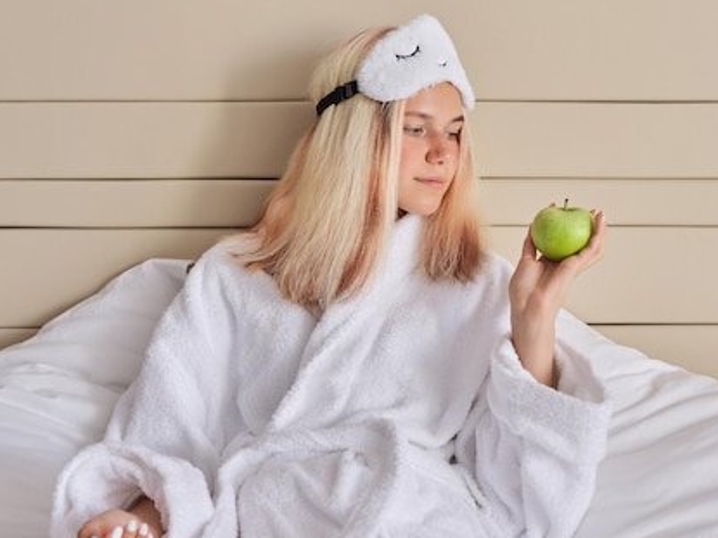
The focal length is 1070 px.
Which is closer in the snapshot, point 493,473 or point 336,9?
point 493,473

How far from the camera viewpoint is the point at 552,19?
1.76m

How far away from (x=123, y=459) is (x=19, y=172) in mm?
645

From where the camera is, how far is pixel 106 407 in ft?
5.40

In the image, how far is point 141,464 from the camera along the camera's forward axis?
139cm

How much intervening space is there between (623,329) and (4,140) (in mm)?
1080

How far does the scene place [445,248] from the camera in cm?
159

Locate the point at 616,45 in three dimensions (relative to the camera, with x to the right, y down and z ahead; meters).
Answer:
(0.43, -0.37, 1.75)

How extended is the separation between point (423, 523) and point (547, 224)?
429 mm

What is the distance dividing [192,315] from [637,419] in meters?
0.67

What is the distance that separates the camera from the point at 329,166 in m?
1.62

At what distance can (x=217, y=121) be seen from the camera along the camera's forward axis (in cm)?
179

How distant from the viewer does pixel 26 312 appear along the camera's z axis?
1836 millimetres

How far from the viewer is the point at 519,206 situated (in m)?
1.77

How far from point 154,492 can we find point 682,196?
3.21 ft

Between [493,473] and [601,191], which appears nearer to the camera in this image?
[493,473]

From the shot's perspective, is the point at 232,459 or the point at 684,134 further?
the point at 684,134

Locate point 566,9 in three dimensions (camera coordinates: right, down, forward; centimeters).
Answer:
(34, -43, 176)

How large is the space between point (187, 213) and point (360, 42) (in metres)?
0.42

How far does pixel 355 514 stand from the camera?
4.30 feet

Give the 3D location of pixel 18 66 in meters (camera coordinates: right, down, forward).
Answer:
(-0.56, -0.33, 1.81)
